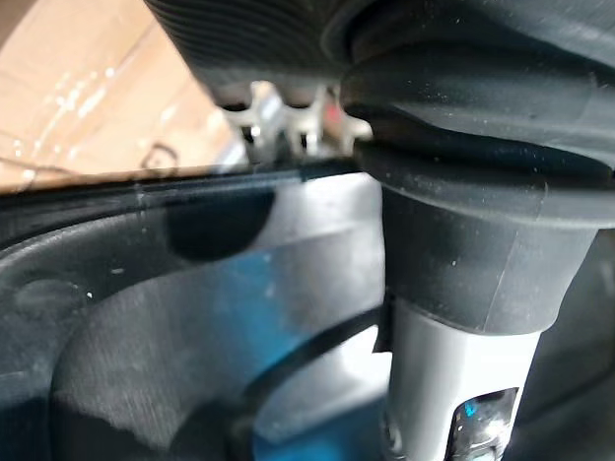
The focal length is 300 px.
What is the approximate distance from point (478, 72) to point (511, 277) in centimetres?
4.4

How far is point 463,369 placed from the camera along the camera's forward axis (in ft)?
0.286

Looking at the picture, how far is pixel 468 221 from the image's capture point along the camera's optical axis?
0.205 ft

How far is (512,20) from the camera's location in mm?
51

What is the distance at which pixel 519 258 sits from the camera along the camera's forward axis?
6.3cm

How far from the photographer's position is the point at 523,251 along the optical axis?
0.062 metres

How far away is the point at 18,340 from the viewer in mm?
135

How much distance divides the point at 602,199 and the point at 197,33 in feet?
0.313

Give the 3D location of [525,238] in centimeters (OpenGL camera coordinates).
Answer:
(4.6, -0.2, -6.1)

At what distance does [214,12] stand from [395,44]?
1.62 inches

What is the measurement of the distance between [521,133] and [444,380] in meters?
0.073

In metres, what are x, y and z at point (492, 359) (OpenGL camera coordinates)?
(0.054, -0.038, -0.085)

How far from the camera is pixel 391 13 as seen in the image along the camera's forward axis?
5.6cm

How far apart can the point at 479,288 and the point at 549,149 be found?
0.034 m

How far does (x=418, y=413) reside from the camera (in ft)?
0.318

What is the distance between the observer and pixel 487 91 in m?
0.053

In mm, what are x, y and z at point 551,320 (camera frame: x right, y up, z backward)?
(67, -25, -80)
